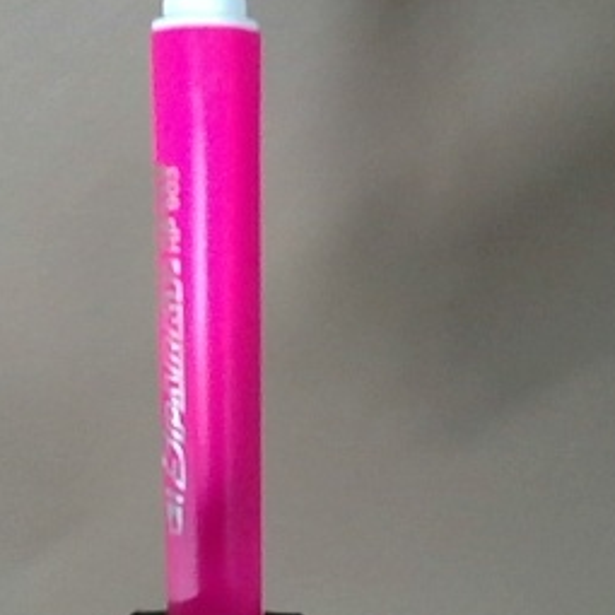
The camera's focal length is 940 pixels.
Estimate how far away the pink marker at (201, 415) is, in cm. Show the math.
Actual size: about 1.4 cm
Edges: (161, 416), (258, 415)
Size in pixels = sqrt((258 - 161)^2 + (416 - 415)^2) = 97 px
Depth = focal length * actual size / size in pixels = 940 * 1.4 / 97 = 13.6 cm
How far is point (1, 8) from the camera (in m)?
0.217
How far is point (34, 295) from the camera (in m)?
0.258
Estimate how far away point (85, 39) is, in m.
0.217
